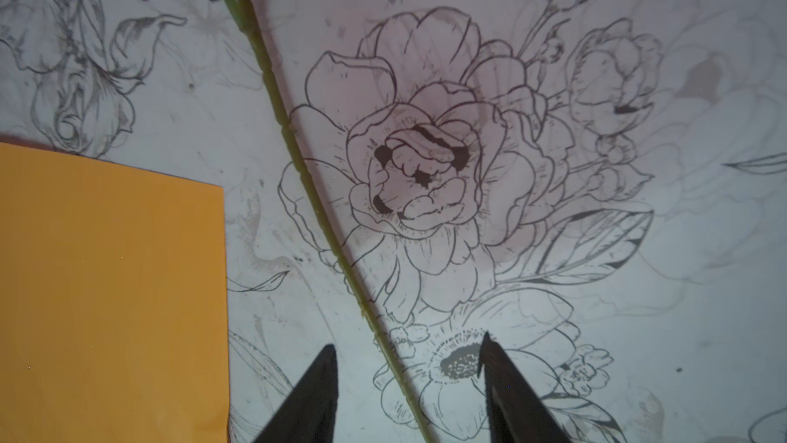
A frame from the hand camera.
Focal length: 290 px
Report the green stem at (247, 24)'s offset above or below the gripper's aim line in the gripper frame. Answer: The gripper's vertical error to the green stem at (247, 24), expressed in its own frame, is 9.1 centimetres up.
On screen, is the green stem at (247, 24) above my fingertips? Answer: Yes.
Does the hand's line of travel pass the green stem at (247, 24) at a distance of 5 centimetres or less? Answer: No
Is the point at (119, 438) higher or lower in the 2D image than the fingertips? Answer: In the 2D image, the point at (119, 438) appears lower than the fingertips.
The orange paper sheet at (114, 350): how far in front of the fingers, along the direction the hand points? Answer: Looks like 4.9 centimetres.
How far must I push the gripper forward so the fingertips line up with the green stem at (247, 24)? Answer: The green stem at (247, 24): 6.0 centimetres.
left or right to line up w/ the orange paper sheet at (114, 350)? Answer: For the orange paper sheet at (114, 350), it's left.
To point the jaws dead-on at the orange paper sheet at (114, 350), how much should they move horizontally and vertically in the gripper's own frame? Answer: Go 16.2 centimetres to the left and 5.8 centimetres down.
